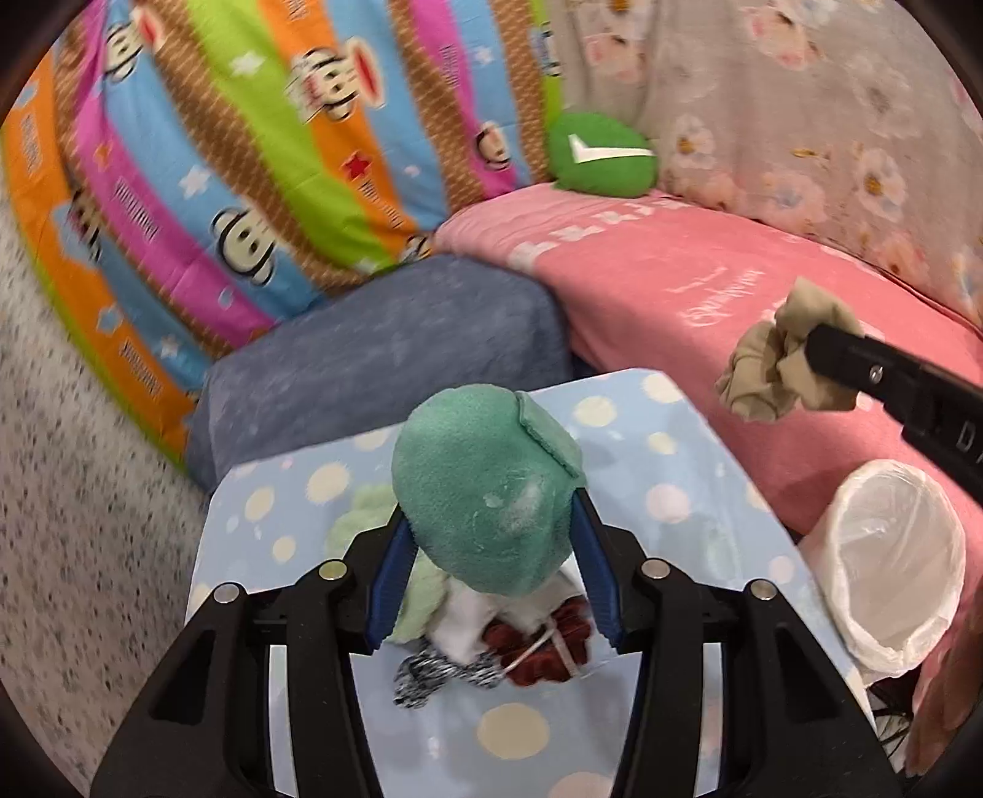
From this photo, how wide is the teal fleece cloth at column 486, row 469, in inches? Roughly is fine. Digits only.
2

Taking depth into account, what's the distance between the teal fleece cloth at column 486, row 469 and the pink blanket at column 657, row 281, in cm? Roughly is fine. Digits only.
59

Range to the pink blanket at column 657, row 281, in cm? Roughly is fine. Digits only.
57

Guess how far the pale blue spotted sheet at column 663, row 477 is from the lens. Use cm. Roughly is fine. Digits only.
36

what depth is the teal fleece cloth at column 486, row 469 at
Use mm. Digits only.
103

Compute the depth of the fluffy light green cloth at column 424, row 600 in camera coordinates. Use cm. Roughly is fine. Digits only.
23

